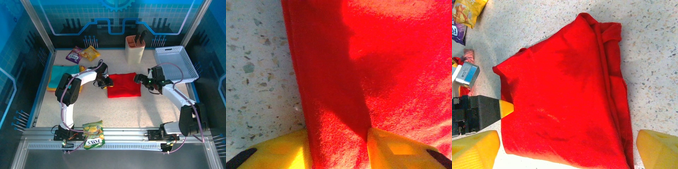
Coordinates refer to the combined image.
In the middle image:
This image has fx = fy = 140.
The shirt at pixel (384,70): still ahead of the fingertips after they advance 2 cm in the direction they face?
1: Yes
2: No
2

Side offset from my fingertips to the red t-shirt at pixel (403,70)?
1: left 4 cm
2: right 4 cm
2

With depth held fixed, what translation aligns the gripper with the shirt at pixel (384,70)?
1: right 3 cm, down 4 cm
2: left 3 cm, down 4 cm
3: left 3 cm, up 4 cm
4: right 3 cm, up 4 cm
4

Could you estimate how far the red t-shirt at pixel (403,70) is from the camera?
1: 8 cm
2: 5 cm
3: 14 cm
1

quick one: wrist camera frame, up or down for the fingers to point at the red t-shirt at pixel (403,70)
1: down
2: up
2

